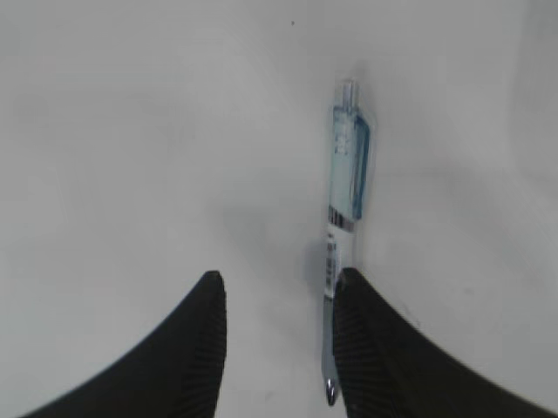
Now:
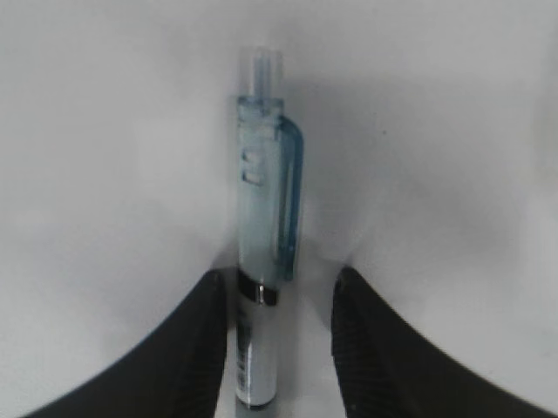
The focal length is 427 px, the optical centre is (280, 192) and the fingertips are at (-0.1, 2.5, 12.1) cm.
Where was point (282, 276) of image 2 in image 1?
[355, 215]
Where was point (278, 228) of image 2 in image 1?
[354, 184]
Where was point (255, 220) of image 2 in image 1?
[341, 176]
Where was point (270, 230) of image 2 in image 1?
[350, 183]
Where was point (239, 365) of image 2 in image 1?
[327, 271]
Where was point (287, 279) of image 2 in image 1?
[358, 216]
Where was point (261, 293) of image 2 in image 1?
[344, 223]
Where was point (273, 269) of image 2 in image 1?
[350, 208]
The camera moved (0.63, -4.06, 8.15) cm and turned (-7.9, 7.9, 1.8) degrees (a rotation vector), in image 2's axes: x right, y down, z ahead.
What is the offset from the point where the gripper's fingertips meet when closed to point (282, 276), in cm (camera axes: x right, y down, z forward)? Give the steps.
Same point in image 1: (355, 215)
Lens distortion: small
Corrected for the turn = (355, 215) rotated by (7.9, -7.9, -1.8) degrees = (295, 155)
Disparity in y = 155 - 276 = -121 px
Pixels from centre = 155 - 192 = -37 px
Depth = (focal length * move down - pixels from centre * move ahead) / disparity = (427 * (-4.06) - (-37) * 8.15) / (-121) = (-1733.62 - (-301.55)) / (-121) = -1432.07 / (-121) = 11.8 cm
Right of the camera = (x - centre x) * depth / focal length = (282 - 280) * 11.8 / 427 = 0.1 cm
Down from the camera = (y - centre y) * depth / focal length = (276 - 192) * 11.8 / 427 = 2.3 cm
Offset = (right, down, depth) - fingertips = (0.1, 2.3, 11.8) - (-0.1, 2.5, 12.1) = (0.2, -0.2, -0.3) cm
Between the fingers? yes
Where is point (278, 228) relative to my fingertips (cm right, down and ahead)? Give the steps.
Same point in image 1: (354, 184)
Lens distortion: small
Corrected for the turn = (354, 184) rotated by (7.9, -7.9, -1.8) degrees = (294, 124)
Disparity in y = 124 - 228 = -104 px
Pixels from centre = 124 - 192 = -68 px
Depth = (focal length * move down - pixels from centre * move ahead) / disparity = (427 * (-4.06) - (-68) * 8.15) / (-104) = (-1733.62 - (-554.2)) / (-104) = -1179.42 / (-104) = 11.3 cm
Right of the camera = (x - centre x) * depth / focal length = (278 - 280) * 11.3 / 427 = -0.1 cm
Down from the camera = (y - centre y) * depth / focal length = (228 - 192) * 11.3 / 427 = 1.0 cm
Offset = (right, down, depth) - fingertips = (-0.1, 1.0, 11.3) - (-0.1, 2.5, 12.1) = (0.0, -1.5, -0.8) cm
Between the fingers? maybe
